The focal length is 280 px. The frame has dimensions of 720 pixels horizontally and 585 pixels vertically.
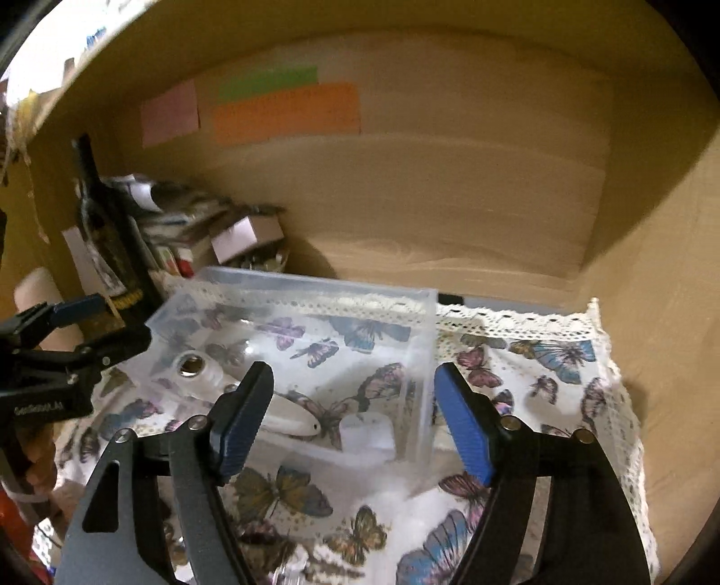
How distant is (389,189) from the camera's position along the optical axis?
1.030 feet

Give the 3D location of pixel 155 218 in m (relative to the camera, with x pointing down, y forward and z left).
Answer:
(-0.109, 0.297, 0.267)

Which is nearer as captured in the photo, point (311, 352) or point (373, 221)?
point (311, 352)

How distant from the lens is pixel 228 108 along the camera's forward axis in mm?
282

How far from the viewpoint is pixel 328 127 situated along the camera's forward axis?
0.926ft

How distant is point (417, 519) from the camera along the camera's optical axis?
0.480 feet

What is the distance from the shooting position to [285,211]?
364 millimetres

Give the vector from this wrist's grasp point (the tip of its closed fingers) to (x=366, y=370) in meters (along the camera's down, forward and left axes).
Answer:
(0.032, 0.134, -0.012)

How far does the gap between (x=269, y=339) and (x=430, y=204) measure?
244mm

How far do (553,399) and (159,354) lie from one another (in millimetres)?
436

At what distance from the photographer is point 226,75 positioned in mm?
251

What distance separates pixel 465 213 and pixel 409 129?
12.0cm

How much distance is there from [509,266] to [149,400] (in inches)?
18.15

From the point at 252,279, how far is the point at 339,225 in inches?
5.41

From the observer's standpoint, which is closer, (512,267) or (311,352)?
(311,352)

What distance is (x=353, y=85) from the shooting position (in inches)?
9.61

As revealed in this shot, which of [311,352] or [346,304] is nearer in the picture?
[311,352]

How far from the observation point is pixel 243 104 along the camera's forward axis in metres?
0.277

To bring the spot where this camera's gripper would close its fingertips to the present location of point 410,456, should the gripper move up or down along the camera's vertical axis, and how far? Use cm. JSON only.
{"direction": "down", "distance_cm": 8.6}

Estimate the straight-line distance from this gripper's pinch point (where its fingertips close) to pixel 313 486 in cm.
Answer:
11.5

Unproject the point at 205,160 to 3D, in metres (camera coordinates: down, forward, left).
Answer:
(-0.207, 0.337, 0.221)

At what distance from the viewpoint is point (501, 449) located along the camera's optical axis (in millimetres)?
58

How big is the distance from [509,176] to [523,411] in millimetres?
252

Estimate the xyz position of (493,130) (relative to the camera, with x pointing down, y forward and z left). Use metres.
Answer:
(-0.185, 0.235, -0.154)

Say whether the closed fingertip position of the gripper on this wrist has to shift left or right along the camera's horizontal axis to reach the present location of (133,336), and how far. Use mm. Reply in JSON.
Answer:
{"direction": "left", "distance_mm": 128}
